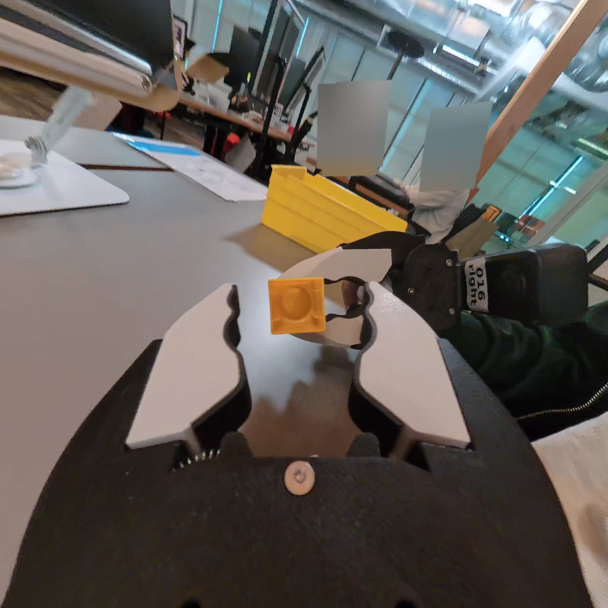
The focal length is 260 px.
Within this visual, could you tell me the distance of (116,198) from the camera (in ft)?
1.095

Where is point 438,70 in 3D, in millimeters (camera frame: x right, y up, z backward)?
(2465, 4286, -4688)

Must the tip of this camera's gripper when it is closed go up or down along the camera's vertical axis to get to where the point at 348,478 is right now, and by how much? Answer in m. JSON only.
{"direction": "down", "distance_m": 0.043}

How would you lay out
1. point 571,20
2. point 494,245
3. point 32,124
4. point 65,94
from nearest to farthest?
point 65,94
point 32,124
point 571,20
point 494,245

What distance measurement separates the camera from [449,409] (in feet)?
0.219

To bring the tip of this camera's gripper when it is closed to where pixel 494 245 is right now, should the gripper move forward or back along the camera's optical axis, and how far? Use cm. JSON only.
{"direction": "forward", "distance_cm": 423.4}

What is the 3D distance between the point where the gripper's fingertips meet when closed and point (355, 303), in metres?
0.117

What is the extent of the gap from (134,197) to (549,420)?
585 mm

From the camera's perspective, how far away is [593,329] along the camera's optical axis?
278mm

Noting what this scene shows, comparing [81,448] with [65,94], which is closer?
[81,448]

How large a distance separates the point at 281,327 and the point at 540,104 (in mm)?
6075

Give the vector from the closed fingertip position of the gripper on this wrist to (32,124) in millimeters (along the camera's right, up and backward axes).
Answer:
(-437, 280, -267)

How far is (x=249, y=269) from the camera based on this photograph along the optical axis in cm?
34.2

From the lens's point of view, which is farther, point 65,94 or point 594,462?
point 65,94

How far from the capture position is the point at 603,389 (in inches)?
9.60

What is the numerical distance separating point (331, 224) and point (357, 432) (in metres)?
0.342

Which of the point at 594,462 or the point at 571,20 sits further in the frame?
the point at 571,20

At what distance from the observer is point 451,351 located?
0.278 feet

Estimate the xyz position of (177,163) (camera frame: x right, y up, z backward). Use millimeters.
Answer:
(-277, 309, -561)

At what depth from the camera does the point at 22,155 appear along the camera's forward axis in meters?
0.310

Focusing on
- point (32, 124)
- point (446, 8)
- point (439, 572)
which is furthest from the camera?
point (446, 8)

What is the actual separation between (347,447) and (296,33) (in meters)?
1.524

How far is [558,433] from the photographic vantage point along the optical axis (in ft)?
0.782

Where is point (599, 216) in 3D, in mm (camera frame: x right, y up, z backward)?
(3812, 1124, -3286)

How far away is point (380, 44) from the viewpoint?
484.6 cm

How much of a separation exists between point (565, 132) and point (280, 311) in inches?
250.80
